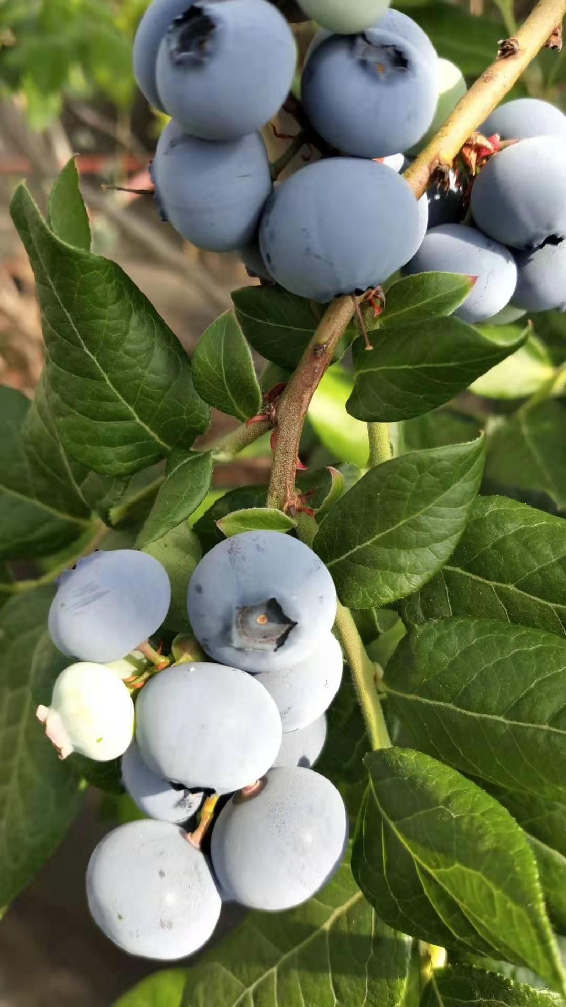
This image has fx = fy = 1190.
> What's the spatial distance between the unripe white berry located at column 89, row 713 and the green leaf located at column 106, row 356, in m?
about 0.05 meters
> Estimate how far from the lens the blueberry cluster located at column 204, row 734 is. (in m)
about 0.12 meters
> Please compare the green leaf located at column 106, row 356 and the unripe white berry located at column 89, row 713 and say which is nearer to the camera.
the unripe white berry
